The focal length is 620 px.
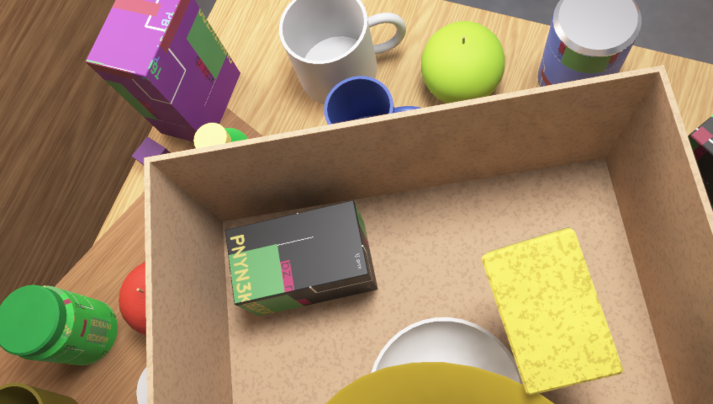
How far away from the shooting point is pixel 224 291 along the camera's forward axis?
2.006ft

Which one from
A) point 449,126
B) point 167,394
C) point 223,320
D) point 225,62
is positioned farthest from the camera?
point 225,62

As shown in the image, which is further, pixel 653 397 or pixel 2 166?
pixel 2 166

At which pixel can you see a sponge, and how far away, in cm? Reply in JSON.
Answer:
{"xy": [551, 312], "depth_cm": 41.7}

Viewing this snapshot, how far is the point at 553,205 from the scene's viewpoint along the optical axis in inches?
23.59

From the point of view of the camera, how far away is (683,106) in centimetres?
61.5

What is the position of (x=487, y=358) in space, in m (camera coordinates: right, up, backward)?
(0.117, -0.140, -0.550)

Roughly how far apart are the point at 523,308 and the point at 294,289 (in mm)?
200

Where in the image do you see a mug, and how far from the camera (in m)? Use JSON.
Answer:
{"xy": [330, 39], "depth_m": 0.693}

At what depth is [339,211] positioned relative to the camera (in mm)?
548

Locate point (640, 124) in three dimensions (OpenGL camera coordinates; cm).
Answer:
(23.1, 6.3, -50.2)

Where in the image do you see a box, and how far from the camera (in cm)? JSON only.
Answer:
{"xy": [166, 64], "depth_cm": 55.6}

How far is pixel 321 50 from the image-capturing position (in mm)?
690

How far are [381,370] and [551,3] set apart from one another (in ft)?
4.584

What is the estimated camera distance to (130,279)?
57.2 centimetres

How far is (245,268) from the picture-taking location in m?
0.544

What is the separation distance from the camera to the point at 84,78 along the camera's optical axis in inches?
36.22

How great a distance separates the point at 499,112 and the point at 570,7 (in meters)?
0.142

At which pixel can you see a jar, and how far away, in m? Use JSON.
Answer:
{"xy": [56, 326], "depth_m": 0.529}

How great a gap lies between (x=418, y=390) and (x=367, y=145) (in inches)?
7.73

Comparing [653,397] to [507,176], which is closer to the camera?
[653,397]
